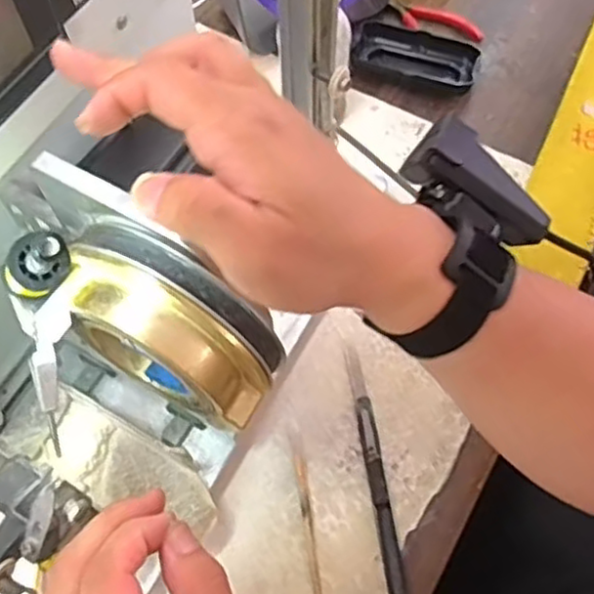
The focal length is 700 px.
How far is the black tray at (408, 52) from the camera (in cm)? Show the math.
Opposite edges: (352, 41), (475, 74)
Actual span ≈ 11.5 cm
Apparent span = √((475 − 352)² + (74 − 41)²) = 127 px
Depth = focal length × actual span ÷ apparent span = 700 × 11.5 ÷ 127 = 63.4 cm
